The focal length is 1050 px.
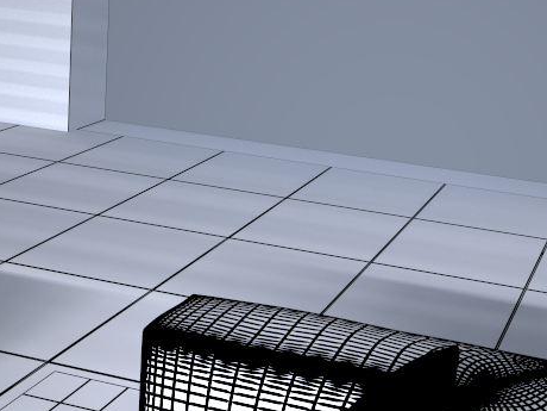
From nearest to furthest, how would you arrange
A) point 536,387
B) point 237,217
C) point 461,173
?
point 536,387
point 237,217
point 461,173

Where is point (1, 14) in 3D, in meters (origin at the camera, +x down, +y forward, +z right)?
(-1.05, 5.89, -1.49)

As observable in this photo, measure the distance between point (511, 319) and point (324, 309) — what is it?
0.65 meters

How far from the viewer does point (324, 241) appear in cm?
436

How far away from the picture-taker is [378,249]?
14.1 ft

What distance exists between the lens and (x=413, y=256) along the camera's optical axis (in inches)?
166

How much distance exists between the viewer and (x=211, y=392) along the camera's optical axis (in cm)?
217

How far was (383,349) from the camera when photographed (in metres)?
2.11

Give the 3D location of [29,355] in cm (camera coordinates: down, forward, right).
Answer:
(43, 334, -71)

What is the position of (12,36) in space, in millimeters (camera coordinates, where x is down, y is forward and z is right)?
(-931, 5894, -1433)

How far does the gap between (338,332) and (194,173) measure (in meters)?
3.12

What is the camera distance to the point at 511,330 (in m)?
3.58

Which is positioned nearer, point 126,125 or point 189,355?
point 189,355

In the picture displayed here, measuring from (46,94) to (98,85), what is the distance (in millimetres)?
313

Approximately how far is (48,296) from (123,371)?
0.63m

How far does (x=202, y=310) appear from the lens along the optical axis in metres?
2.28

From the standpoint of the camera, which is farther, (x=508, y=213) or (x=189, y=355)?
(x=508, y=213)

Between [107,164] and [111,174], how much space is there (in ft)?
0.55

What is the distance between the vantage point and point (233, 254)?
419 centimetres

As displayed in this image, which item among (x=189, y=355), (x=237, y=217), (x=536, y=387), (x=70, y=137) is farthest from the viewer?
(x=70, y=137)

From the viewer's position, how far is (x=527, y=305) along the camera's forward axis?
12.4ft

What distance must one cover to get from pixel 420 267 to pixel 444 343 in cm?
198

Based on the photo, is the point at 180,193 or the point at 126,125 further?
the point at 126,125
